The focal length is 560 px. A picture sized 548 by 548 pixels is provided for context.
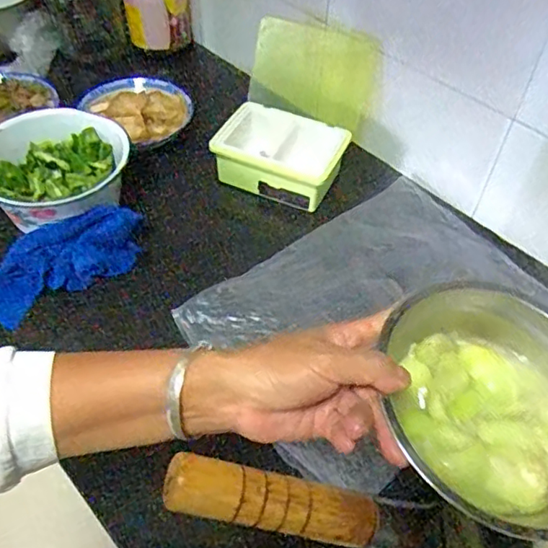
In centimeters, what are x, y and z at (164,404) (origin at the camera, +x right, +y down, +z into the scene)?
(-6.4, 7.7, 33.3)

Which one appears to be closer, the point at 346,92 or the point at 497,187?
the point at 497,187

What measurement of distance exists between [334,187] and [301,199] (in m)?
0.06

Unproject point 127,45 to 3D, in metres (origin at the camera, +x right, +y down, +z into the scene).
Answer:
(-0.278, -0.434, 1.071)

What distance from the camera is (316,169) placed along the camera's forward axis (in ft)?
2.49

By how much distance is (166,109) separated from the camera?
0.89 meters

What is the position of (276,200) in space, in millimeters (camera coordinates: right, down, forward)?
(3, -102, 780)

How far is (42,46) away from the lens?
1.04 meters

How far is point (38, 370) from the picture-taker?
0.34 m

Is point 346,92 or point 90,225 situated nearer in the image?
point 90,225

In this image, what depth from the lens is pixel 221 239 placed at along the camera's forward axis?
29.71 inches

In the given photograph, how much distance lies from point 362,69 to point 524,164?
0.901ft

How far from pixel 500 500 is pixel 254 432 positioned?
0.16m

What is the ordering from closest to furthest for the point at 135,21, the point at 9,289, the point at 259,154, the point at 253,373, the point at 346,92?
1. the point at 253,373
2. the point at 9,289
3. the point at 259,154
4. the point at 346,92
5. the point at 135,21

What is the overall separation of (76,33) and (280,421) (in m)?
0.96

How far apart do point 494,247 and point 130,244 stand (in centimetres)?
47.5

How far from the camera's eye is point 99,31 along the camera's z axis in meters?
1.06

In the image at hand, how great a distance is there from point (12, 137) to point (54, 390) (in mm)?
528

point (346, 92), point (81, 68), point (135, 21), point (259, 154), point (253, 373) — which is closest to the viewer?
point (253, 373)

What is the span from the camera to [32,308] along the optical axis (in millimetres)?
680

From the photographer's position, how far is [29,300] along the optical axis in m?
0.68

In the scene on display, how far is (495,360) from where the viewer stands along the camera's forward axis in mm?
401
